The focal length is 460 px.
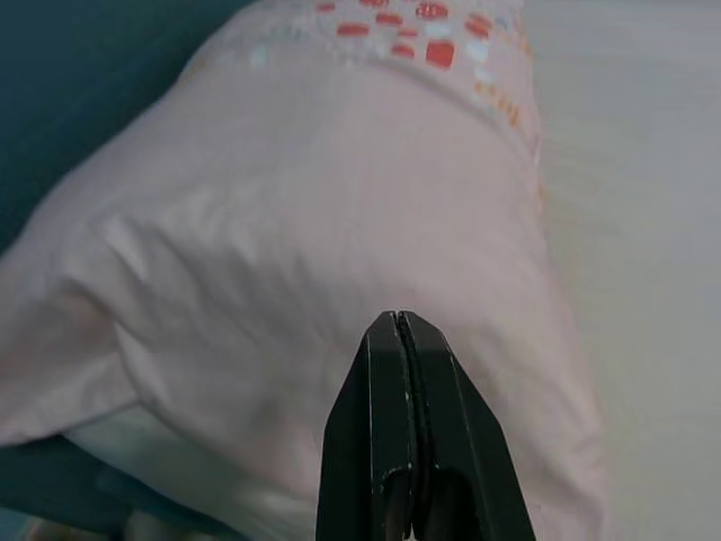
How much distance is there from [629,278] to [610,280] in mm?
15

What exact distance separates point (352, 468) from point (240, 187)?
222mm

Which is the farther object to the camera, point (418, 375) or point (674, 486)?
point (674, 486)

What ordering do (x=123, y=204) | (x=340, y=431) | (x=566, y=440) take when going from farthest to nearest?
(x=123, y=204) → (x=566, y=440) → (x=340, y=431)

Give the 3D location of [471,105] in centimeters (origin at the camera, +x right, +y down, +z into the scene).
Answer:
(8.3, -12.2, 34.2)

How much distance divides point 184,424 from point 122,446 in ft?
0.284

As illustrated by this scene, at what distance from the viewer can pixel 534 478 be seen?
0.676 ft

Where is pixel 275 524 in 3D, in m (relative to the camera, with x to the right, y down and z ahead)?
(-0.060, 0.182, 0.323)

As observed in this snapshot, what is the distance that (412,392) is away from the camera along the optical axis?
79mm

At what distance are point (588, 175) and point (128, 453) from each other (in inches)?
17.91

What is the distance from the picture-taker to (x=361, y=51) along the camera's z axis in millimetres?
372

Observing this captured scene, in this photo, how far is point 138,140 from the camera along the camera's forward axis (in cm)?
32.4

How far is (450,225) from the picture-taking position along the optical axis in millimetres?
253

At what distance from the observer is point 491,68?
38.9 centimetres

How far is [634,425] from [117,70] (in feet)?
1.719

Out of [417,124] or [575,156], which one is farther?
[575,156]

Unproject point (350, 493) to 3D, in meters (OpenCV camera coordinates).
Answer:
(-0.001, 0.032, 0.064)

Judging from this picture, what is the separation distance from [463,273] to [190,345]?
16.1 cm

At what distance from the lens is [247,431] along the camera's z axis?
27.1 centimetres

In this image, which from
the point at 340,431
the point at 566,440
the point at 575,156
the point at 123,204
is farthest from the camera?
the point at 575,156

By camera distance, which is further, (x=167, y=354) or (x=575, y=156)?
(x=575, y=156)

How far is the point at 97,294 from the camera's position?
26.5 centimetres

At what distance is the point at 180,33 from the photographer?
51.4 cm
